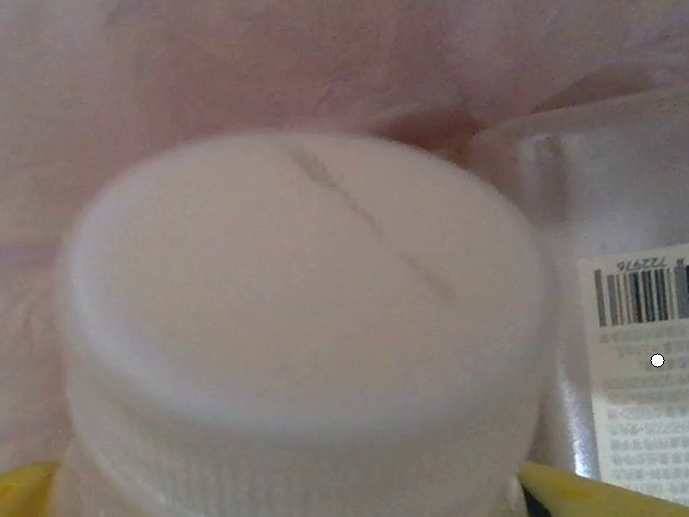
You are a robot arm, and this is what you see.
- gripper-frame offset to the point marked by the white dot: Right: 7 centimeters, then up: 1 centimeter, then forward: 2 centimeters
